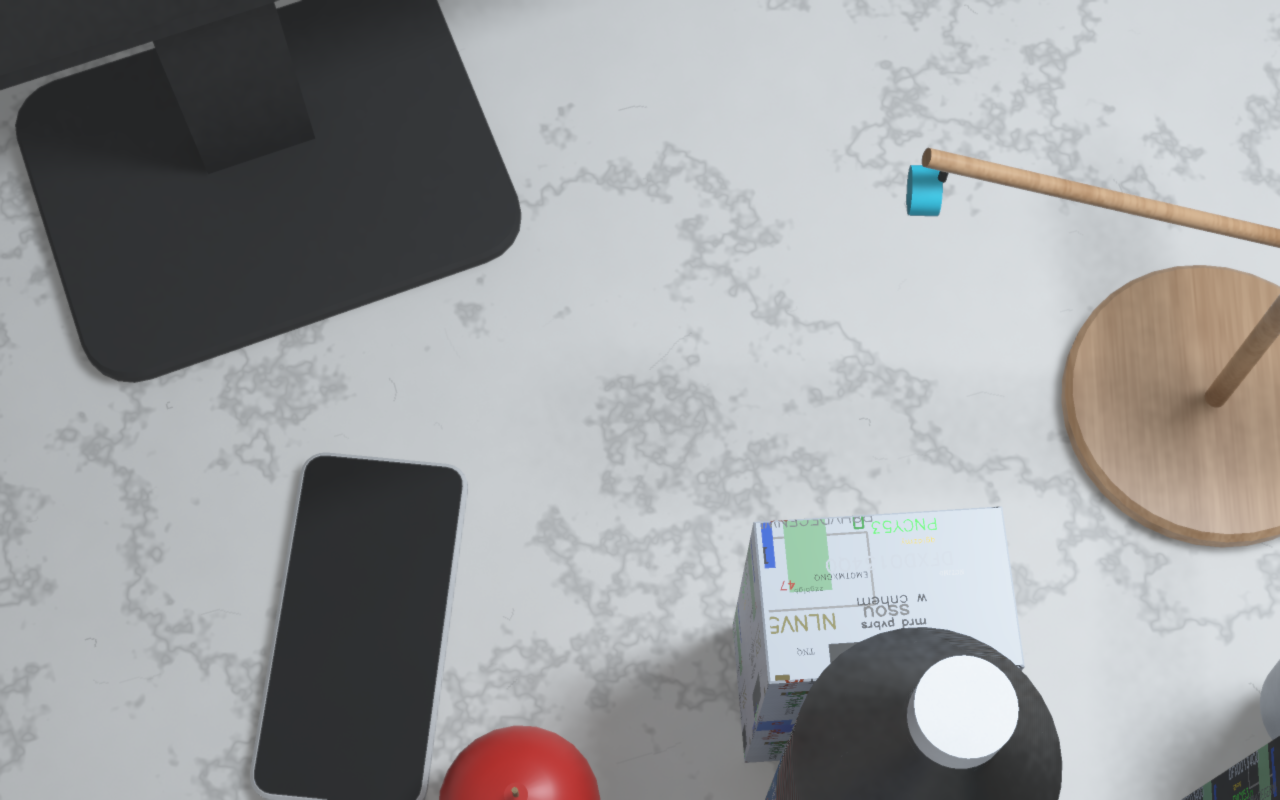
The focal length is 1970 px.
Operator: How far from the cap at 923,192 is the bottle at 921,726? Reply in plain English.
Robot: About 0.233 m.
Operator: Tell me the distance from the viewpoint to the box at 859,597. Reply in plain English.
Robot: Depth: 0.741 m.
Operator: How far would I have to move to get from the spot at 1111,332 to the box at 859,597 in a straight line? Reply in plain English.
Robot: Estimated: 0.263 m.
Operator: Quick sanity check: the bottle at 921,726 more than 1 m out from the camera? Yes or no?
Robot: no
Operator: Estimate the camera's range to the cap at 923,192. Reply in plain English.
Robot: Estimated at 0.725 m.
